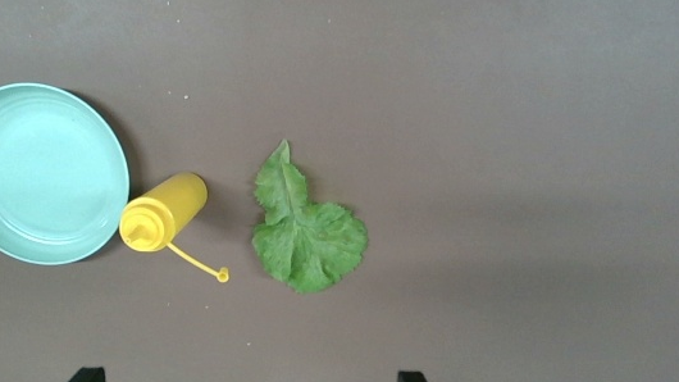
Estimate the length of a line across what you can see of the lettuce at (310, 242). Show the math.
Actual size: about 14.4 cm
Opposite edges: (254, 183), (342, 276)
Size in the image = sqrt((342 - 254)^2 + (276 - 183)^2) = 128 px
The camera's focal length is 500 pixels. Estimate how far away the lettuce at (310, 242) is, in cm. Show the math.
Depth = focal length * actual size / size in the image = 500 * 14.4 / 128 = 56.2 cm
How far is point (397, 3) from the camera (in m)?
0.494
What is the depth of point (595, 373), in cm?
58.0
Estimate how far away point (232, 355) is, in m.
0.597
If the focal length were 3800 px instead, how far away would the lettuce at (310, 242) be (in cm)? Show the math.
Depth = focal length * actual size / size in the image = 3800 * 14.4 / 128 = 427.5 cm
